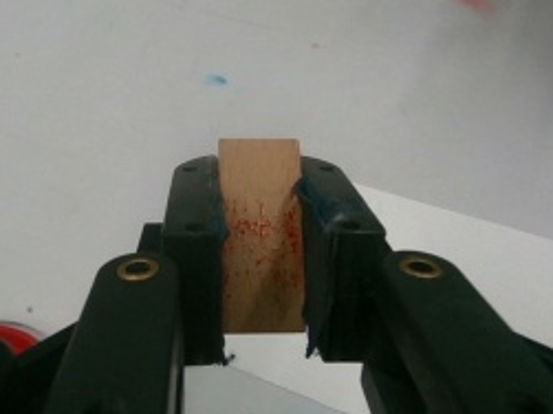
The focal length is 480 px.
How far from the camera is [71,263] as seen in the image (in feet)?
0.728

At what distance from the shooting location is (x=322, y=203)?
0.092 m

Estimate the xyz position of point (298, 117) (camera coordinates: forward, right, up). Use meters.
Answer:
(0.256, 0.011, 0.047)

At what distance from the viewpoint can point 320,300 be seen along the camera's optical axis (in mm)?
89

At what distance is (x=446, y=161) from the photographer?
243 millimetres

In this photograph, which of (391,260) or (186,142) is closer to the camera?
(391,260)

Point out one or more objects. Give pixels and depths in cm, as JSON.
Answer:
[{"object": "small wooden block", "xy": [263, 168], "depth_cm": 10.3}]

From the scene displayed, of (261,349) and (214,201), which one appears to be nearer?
(214,201)

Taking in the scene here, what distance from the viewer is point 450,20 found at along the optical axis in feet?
0.931

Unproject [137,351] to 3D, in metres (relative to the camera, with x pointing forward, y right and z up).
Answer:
(0.058, -0.018, -0.018)

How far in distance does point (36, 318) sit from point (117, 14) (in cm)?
19.2

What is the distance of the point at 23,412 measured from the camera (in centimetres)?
6.0

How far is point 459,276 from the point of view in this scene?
0.079 m

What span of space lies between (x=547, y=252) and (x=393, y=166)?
0.253ft

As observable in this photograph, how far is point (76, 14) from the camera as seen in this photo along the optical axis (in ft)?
0.968

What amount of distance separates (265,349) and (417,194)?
0.337 feet

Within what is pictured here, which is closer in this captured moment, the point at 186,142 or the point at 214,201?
the point at 214,201

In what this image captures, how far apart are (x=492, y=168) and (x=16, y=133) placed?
251 millimetres
